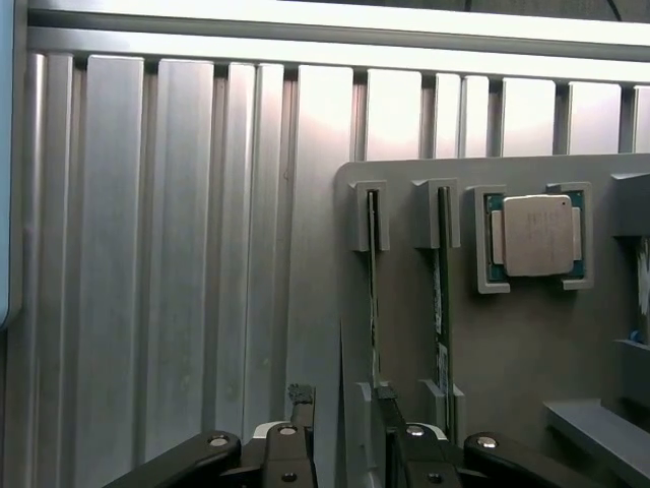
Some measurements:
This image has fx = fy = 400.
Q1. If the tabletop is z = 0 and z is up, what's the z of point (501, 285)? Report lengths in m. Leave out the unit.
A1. 0.02

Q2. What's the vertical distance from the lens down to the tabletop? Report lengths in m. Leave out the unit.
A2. 0.23

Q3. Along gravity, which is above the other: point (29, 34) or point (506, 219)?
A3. point (506, 219)

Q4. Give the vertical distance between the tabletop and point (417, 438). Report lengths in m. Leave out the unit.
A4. 0.14

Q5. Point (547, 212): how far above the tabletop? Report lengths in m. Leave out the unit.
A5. 0.02

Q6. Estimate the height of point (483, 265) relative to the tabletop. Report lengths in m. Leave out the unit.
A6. 0.02

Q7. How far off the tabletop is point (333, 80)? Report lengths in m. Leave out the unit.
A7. 0.00

